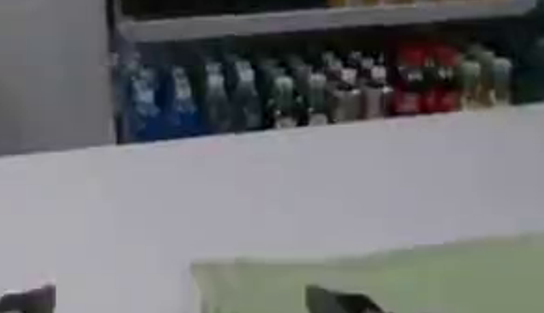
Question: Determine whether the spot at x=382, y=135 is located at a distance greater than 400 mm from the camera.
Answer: Yes.

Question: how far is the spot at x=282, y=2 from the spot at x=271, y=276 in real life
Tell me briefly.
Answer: About 996 mm.

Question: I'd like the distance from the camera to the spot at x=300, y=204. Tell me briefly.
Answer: About 454 mm.

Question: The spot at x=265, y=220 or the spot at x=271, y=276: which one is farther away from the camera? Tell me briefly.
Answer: The spot at x=265, y=220 sits farther back.

